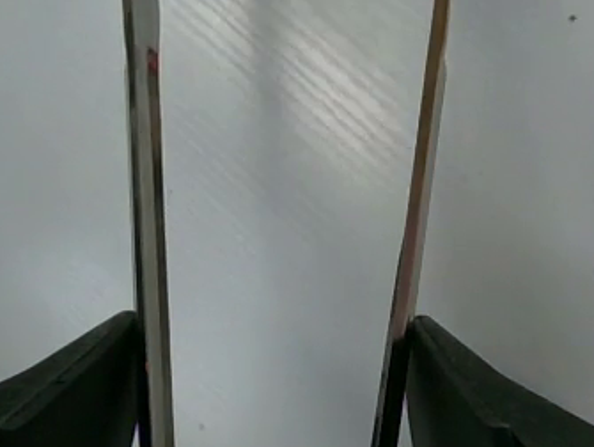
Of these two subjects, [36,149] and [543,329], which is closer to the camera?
[543,329]

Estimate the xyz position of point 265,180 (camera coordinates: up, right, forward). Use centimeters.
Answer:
(1.5, -1.1, 25.1)

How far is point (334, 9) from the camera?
246 mm

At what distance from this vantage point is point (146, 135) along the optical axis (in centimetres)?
25.9

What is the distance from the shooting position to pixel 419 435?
0.131m

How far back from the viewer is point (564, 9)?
233 mm

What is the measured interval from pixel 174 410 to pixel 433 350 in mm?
161

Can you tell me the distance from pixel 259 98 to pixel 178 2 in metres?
0.047

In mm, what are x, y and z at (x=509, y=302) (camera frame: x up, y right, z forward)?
(-27, 72, 236)

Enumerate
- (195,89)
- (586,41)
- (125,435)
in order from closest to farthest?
(125,435) < (586,41) < (195,89)

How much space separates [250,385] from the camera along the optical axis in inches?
9.93

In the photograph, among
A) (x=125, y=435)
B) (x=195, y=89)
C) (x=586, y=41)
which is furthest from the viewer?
(x=195, y=89)

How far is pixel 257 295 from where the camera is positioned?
25.1 cm

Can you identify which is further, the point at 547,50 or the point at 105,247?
the point at 105,247

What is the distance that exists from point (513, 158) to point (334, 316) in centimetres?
8.2

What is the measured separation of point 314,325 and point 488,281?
62mm

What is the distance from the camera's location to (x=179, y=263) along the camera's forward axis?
0.841ft

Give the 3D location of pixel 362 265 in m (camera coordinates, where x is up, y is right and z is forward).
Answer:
(-0.015, 0.023, 0.245)

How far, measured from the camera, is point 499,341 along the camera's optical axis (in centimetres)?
23.7

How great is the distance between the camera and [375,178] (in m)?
0.244

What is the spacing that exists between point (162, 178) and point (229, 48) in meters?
0.053

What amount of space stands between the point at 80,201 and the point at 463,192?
0.141m

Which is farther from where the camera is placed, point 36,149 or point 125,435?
point 36,149
